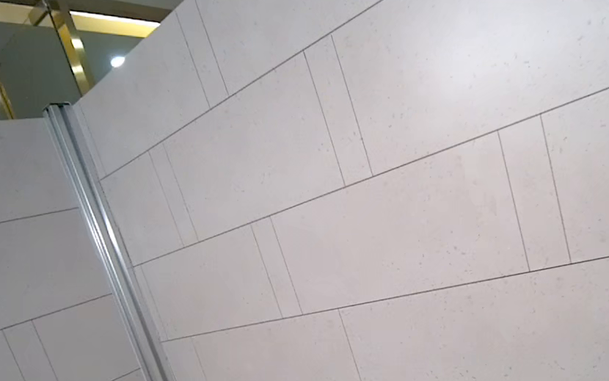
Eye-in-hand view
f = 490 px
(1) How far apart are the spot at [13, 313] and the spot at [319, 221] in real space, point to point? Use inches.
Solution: 19.4 inches
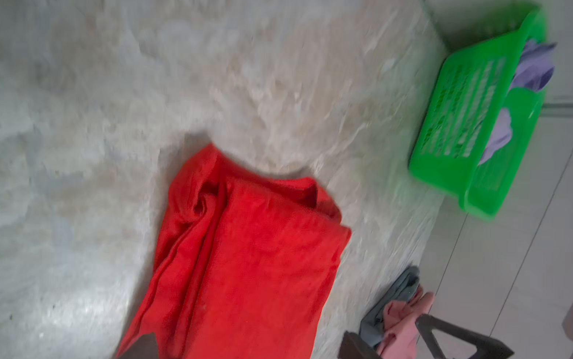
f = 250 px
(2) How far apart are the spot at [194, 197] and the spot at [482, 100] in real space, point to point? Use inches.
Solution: 16.5 inches
